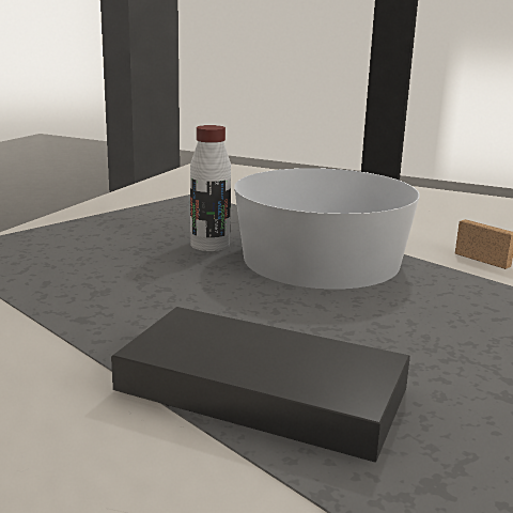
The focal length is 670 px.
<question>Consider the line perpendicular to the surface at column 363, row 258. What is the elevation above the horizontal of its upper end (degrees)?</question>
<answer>Around 9 degrees.</answer>
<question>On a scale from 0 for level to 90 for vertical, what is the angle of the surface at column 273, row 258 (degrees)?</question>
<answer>Around 81 degrees.</answer>
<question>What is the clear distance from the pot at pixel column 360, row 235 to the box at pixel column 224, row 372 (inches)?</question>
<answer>Around 5.4 inches.</answer>
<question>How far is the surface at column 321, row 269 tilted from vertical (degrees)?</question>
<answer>Around 9 degrees.</answer>
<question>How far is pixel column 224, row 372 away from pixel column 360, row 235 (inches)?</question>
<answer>Around 9.1 inches.</answer>
